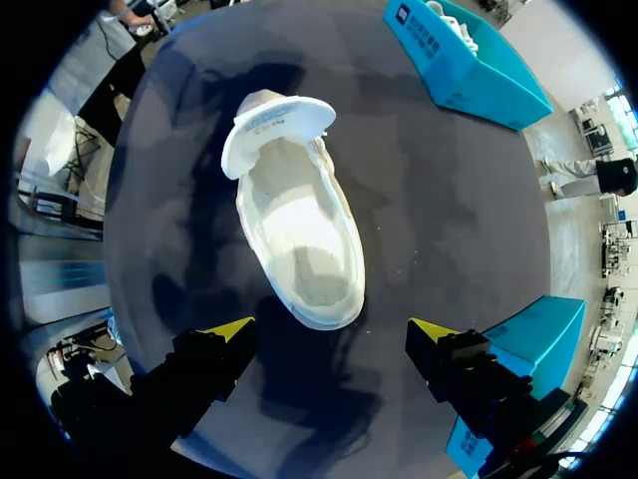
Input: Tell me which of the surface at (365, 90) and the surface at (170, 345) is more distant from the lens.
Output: surface at (365, 90)
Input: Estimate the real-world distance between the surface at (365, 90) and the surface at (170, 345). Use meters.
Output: 0.509
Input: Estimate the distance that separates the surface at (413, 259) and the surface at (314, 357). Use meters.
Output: 0.186
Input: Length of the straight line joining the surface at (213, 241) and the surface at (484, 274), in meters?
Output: 0.414
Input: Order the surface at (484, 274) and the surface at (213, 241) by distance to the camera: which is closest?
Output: surface at (213, 241)
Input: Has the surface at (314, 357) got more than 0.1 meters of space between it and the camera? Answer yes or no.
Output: yes
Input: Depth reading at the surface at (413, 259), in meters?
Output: 0.268
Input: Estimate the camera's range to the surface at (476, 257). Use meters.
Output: 0.281
